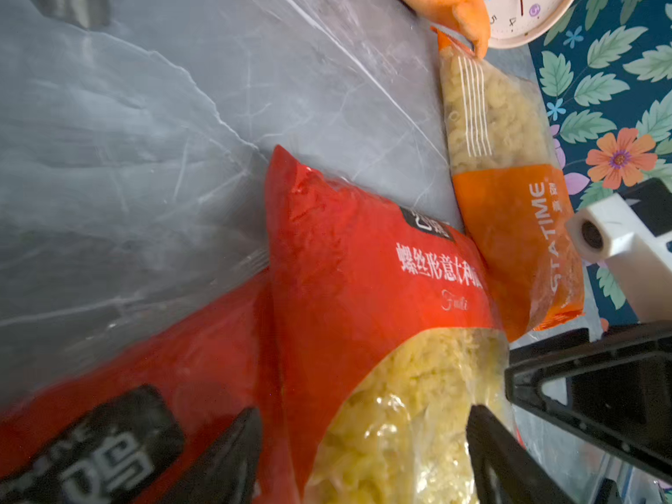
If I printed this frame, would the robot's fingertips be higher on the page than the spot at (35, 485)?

Yes

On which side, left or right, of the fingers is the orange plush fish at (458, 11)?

Right

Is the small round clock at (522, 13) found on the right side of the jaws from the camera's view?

Yes

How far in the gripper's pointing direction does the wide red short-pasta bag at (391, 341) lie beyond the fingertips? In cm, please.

3.2 cm

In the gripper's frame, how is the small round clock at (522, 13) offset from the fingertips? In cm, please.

Right: 16.5 cm; up: 16.5 cm; forward: 31.2 cm

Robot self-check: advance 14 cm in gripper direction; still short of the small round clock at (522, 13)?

Yes

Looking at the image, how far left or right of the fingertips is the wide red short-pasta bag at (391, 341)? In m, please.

Right: 0.011 m

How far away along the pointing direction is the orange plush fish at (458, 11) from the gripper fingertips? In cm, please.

22.4 cm

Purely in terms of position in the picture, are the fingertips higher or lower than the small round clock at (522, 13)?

Lower

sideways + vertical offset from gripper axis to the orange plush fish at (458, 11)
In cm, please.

Right: 7.5 cm; up: 14.7 cm

